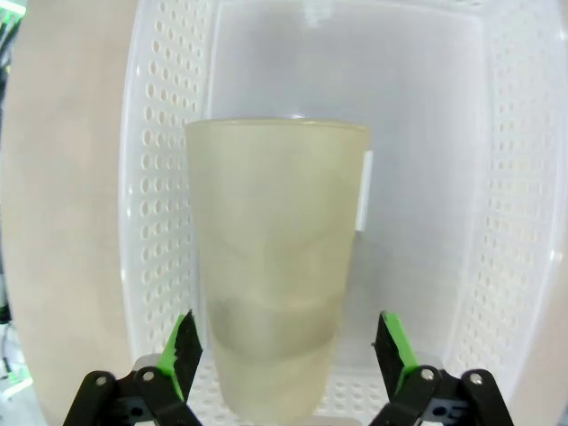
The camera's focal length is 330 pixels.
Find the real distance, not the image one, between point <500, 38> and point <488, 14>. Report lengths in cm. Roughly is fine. About 2 cm
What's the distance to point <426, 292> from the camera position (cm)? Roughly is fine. About 20 cm
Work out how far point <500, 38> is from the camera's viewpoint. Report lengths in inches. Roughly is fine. About 7 in
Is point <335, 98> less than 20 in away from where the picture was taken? Yep
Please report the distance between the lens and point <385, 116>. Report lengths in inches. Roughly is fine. About 8 in
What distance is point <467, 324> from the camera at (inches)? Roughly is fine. About 8 in
